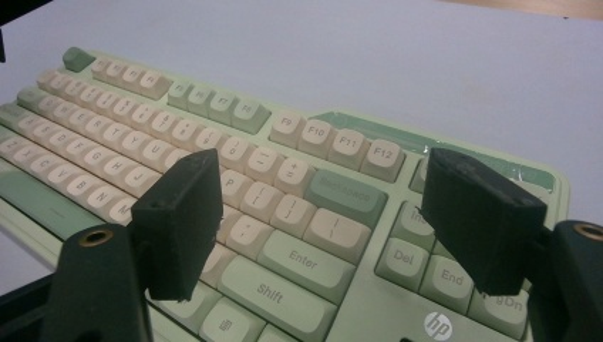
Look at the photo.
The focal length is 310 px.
What's the as-the-crow-flies distance from the point at (543, 84) to the point at (120, 147)? (in inches)
11.7 inches.
What's the as-the-crow-flies distance from the point at (172, 60) to the point at (388, 304)? (in inches)
11.4 inches.
What's the as-the-crow-flies distance from the point at (585, 223) to the point at (110, 44)? (in inches)
16.1 inches.
how far away is the point at (543, 84) from the camera in this shot
(in inches)
8.9 inches.
